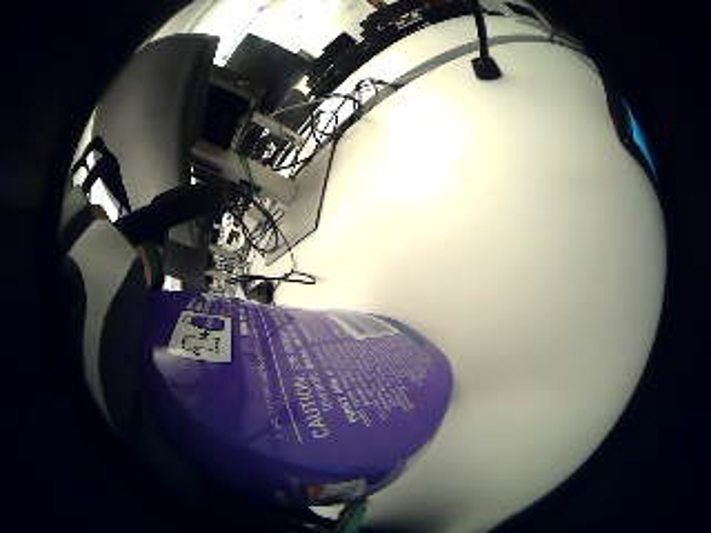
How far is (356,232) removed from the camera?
0.174 m

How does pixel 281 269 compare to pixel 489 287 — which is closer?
pixel 489 287

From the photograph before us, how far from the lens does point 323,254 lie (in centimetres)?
20.5

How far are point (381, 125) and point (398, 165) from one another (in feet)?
0.348

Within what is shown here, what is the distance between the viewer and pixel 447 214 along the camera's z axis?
0.363ft

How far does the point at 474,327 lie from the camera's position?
3.16 inches

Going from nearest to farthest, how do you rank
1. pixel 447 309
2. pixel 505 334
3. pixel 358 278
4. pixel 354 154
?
pixel 505 334, pixel 447 309, pixel 358 278, pixel 354 154

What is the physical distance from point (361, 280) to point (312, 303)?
0.081 metres

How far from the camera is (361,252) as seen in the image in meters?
0.161

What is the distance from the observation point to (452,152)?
4.63 inches

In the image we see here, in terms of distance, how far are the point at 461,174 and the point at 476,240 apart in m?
0.056

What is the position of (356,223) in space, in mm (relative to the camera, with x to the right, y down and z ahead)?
(-5, -36, 178)

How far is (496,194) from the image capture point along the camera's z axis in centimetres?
8.7

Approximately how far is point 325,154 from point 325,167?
0.045 meters

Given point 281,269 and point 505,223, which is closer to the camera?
point 505,223

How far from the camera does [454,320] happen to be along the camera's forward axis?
9.0 cm

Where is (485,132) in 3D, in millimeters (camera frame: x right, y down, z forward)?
(105, -106, 97)

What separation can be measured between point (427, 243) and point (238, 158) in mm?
342

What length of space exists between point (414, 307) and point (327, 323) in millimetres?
64

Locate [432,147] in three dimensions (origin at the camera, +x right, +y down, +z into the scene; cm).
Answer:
(6.7, -10.4, 13.3)

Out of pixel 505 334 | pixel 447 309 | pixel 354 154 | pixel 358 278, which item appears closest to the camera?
pixel 505 334

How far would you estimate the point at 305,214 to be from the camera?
26.3cm

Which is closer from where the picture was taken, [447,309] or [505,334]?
[505,334]
